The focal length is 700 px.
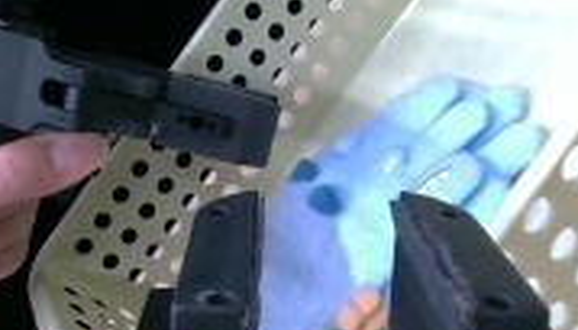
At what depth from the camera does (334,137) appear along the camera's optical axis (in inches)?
13.95

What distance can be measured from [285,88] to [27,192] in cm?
14.9

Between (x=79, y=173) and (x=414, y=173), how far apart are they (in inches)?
4.93

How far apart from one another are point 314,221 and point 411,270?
0.606 ft

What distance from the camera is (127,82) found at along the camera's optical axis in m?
0.232

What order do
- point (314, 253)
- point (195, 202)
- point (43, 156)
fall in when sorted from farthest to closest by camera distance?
point (195, 202) > point (314, 253) > point (43, 156)

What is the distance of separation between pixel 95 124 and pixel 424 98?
0.456 feet

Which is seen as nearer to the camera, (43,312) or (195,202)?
(43,312)

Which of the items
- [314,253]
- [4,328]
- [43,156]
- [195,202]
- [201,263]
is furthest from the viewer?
[4,328]

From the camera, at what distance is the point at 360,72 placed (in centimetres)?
36.5

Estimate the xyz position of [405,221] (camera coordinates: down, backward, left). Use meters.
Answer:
(0.008, -0.099, -0.016)

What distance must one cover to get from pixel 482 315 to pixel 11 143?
0.205 metres

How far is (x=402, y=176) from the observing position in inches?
10.78

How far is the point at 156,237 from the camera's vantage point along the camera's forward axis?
13.32 inches

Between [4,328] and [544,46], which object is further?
[4,328]

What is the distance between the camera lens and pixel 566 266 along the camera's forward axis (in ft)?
0.578

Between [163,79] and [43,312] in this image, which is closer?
[163,79]

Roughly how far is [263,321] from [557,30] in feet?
0.542

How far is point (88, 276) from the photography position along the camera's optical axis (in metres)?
0.329

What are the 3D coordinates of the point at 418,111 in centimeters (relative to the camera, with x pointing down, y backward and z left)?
(-2.2, -29.5, -5.3)

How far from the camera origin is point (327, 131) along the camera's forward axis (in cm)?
36.0

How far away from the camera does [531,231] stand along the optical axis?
16.3cm

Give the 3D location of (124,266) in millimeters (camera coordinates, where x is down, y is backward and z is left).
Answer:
(50, -336, 80)
